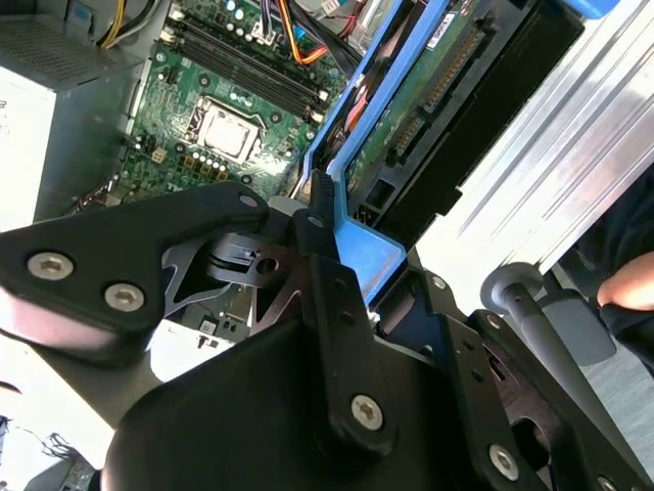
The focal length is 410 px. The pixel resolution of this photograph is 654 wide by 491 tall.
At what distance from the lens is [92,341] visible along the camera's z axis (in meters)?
0.062

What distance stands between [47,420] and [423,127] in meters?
0.116

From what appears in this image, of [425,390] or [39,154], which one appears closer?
[425,390]

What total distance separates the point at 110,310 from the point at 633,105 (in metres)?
0.522

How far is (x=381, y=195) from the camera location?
13.6 cm

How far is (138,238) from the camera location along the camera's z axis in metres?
0.079

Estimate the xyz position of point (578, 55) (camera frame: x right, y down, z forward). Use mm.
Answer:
(248, -183, 392)

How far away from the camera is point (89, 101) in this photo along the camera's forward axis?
1.010 feet

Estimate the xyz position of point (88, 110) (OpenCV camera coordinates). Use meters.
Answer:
(-0.186, -0.103, 0.313)

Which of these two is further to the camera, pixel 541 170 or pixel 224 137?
pixel 541 170

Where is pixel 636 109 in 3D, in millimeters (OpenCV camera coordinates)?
(324, -139, 418)

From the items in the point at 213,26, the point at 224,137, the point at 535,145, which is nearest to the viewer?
the point at 213,26

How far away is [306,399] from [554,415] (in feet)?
0.201

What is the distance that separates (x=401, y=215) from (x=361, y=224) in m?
0.017

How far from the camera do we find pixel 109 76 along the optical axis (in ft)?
1.058

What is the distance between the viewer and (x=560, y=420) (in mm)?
89

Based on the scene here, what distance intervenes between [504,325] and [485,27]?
0.276 feet

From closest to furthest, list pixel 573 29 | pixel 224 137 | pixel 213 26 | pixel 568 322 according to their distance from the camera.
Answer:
pixel 573 29, pixel 213 26, pixel 224 137, pixel 568 322

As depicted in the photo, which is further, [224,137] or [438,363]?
[224,137]

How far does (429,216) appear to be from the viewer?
13.6 centimetres

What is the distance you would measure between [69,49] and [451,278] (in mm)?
469

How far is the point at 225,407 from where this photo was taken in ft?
0.198

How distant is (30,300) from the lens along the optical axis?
0.194ft
